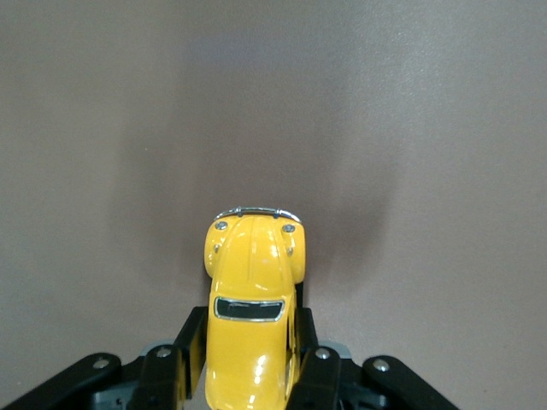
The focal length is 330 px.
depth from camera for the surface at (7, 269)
0.183 m

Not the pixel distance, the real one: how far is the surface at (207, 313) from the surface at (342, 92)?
0.124 m

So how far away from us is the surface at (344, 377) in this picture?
0.110 m

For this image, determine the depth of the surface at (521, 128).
0.158 m

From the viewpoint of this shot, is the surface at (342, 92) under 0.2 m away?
yes

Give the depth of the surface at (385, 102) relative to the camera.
0.162 m

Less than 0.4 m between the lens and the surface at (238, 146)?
yes

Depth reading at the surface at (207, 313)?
0.153 m

